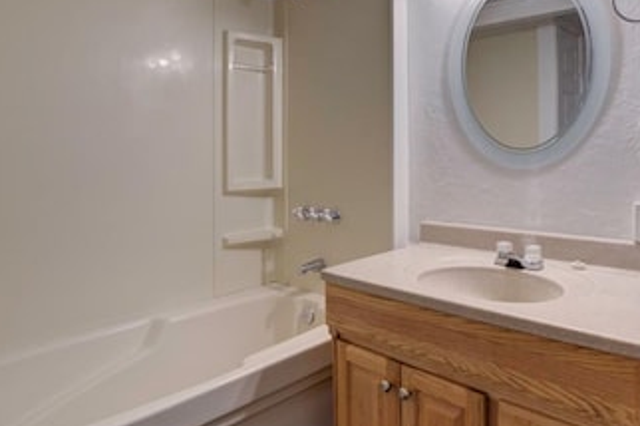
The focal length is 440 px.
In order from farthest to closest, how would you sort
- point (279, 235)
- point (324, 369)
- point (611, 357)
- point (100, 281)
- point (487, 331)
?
point (279, 235)
point (100, 281)
point (324, 369)
point (487, 331)
point (611, 357)

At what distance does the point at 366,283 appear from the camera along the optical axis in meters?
1.36

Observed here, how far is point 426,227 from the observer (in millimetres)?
1821

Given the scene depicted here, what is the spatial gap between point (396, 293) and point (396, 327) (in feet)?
0.35

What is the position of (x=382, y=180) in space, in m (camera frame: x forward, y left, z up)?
(2.01, -0.32, 0.16)

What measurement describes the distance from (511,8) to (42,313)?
86.3 inches

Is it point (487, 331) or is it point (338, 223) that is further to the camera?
point (338, 223)

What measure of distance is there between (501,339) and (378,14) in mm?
1523

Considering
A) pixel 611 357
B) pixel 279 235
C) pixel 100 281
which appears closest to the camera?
pixel 611 357

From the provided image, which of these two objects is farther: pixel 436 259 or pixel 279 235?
pixel 279 235

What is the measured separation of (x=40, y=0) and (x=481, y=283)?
2.03 metres

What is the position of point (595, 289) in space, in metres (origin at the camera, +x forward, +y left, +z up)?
(1.14, -0.78, -0.21)

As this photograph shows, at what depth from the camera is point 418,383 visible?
1.28 m

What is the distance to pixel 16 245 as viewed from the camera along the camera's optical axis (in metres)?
2.01

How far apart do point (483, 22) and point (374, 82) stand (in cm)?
61

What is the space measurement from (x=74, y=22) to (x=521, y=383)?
7.03 ft

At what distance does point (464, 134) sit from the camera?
1.66m

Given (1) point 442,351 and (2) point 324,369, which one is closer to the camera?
(1) point 442,351

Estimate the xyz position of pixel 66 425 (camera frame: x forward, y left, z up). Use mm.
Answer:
(2037, 897, -764)

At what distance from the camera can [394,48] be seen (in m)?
1.79

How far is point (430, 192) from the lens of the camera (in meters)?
1.82

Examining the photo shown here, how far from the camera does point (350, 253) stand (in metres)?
2.23

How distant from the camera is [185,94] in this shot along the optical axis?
2301 mm
